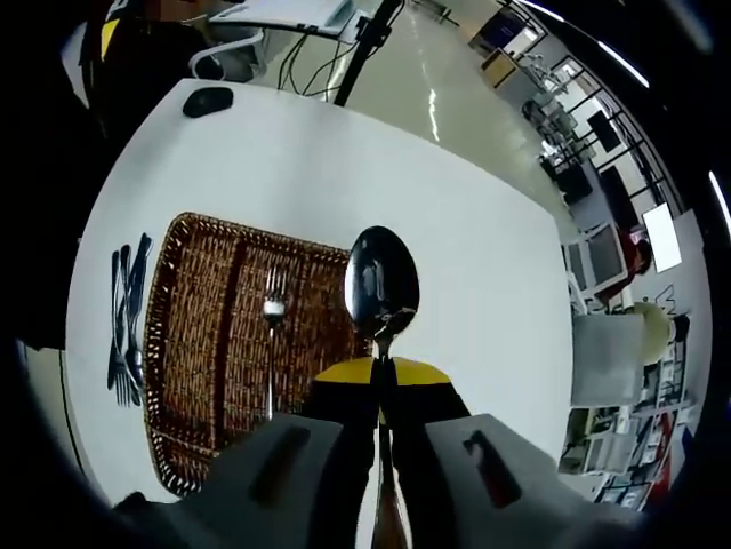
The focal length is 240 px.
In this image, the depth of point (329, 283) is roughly 30.3 cm.
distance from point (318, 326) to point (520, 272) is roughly 45.5 cm
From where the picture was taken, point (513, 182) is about 222.1 cm away.
